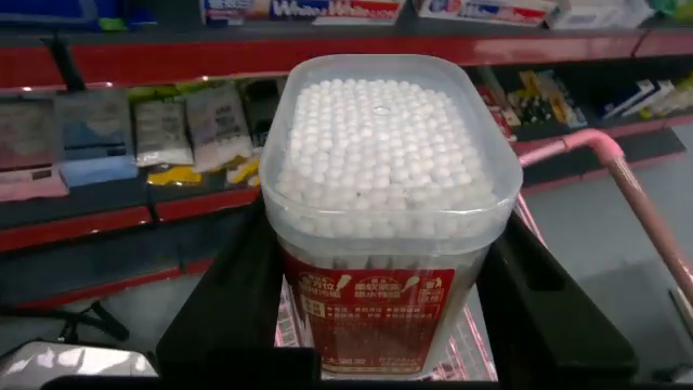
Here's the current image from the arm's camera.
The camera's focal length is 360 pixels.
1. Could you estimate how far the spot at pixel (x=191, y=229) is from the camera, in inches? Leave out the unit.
43.4
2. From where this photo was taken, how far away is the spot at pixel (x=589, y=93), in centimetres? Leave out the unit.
113.9
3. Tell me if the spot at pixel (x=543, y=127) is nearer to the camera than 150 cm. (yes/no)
Yes
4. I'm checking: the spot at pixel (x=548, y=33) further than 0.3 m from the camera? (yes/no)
Yes
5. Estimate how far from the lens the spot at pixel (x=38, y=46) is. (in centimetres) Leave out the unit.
32.8
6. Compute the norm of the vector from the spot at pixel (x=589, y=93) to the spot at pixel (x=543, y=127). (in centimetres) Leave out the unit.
26.5
